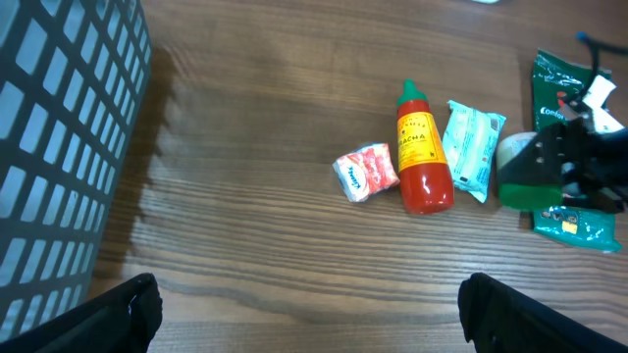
For the bottle to get to the green pack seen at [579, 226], it must be dragged across the image to the right.
In this shot, the vertical image direction of the green pack with respect to the bottle is down.
In this photo, the way the package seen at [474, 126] must go, left or right, to reach the green pack is right.
